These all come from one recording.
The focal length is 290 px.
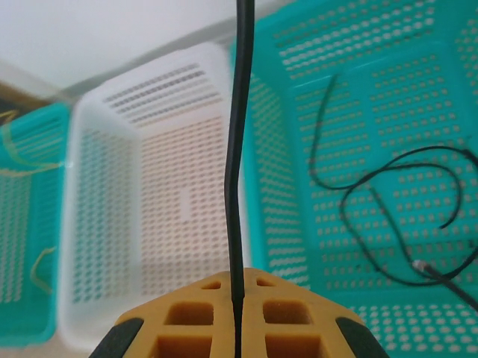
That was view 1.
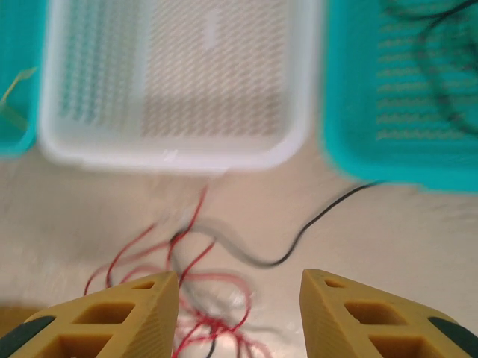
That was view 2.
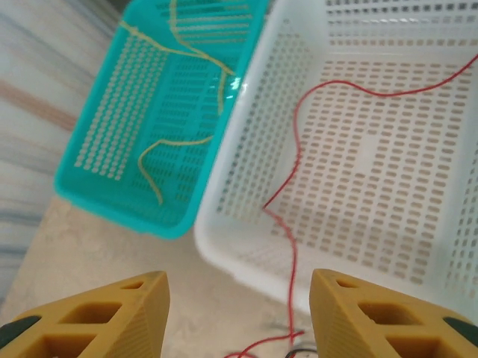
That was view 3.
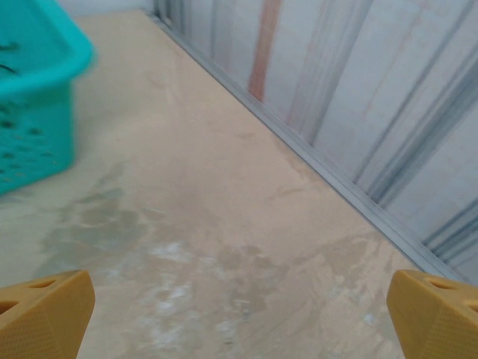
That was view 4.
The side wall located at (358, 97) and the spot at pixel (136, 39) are 12.3 inches apart.
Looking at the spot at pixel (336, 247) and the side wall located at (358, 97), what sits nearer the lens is the spot at pixel (336, 247).
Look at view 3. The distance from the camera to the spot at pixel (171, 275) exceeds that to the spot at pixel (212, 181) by 4.4 inches.
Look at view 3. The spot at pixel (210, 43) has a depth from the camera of 19.7 inches.
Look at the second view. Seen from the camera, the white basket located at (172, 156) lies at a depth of 9.4 inches.
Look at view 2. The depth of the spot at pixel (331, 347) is 2.6 inches.
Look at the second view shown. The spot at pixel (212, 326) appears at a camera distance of 12.8 inches.
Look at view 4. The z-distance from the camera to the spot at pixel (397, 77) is 10.2 inches.
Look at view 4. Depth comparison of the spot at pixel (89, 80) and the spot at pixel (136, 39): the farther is the spot at pixel (136, 39).
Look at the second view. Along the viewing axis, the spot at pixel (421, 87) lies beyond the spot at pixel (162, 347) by 7.6 inches.
